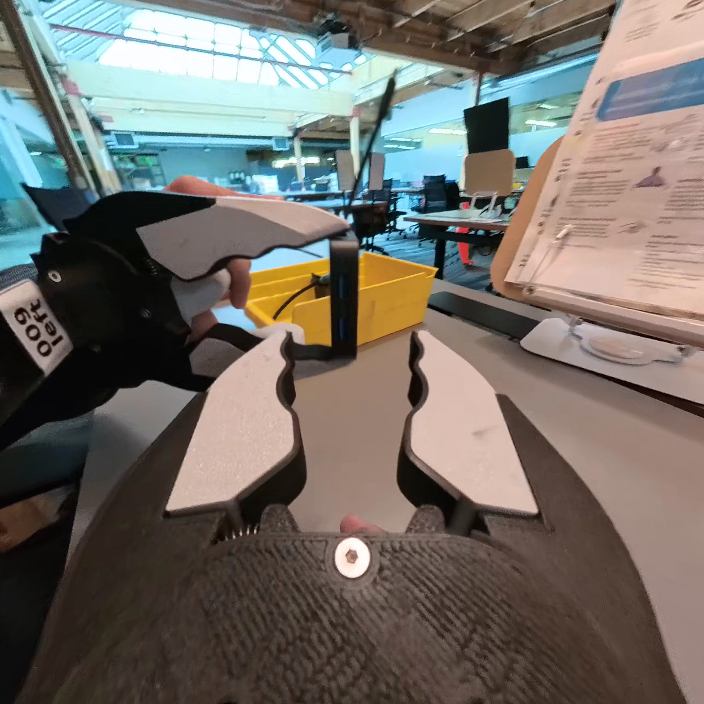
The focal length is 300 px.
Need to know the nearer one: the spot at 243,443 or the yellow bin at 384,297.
The spot at 243,443
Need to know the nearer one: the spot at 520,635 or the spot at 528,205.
The spot at 520,635
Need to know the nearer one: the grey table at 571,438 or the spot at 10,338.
The spot at 10,338
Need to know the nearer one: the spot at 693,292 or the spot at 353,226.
The spot at 693,292
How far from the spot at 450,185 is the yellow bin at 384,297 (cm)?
Roughly 455.8 cm
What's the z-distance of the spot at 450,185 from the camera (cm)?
Roughly 418.9 cm
